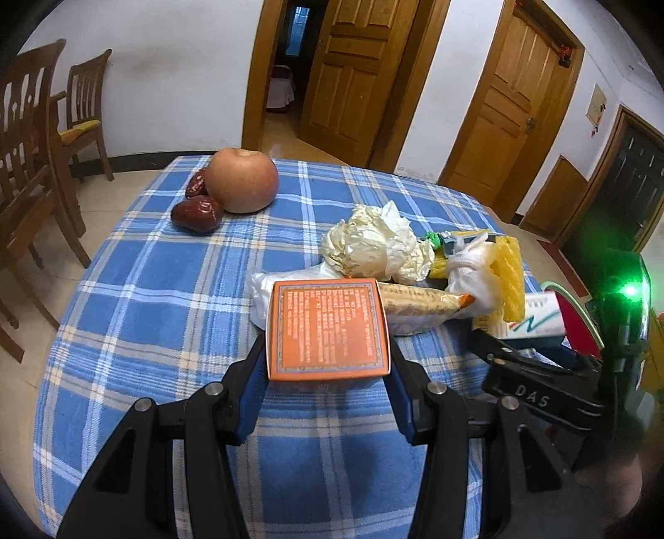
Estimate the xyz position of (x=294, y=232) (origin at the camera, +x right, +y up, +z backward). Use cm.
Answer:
(-3.3, 4.1, -24.3)

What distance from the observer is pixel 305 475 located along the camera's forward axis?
0.350ft

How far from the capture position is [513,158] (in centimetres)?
166.6

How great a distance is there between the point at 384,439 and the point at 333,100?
2.11 metres

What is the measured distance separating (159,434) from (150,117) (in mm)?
1744

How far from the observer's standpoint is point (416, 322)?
167mm

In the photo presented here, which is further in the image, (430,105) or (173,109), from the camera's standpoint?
(430,105)

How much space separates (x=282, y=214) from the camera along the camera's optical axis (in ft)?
0.85

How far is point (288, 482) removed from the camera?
102mm

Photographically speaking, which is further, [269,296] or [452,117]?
[452,117]

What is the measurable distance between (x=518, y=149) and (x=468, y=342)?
2.42 metres

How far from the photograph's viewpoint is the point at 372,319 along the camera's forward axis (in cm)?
10.5

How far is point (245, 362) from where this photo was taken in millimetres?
90

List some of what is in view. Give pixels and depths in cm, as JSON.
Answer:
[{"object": "orange box", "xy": [328, 330], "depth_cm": 10.1}, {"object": "tabletop", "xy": [166, 290], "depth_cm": 16.7}]

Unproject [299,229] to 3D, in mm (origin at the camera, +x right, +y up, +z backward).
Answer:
(-29, 44, -248)

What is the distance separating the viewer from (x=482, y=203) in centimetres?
203.3

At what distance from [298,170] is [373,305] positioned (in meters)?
0.29

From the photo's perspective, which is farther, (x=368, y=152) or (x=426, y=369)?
(x=368, y=152)
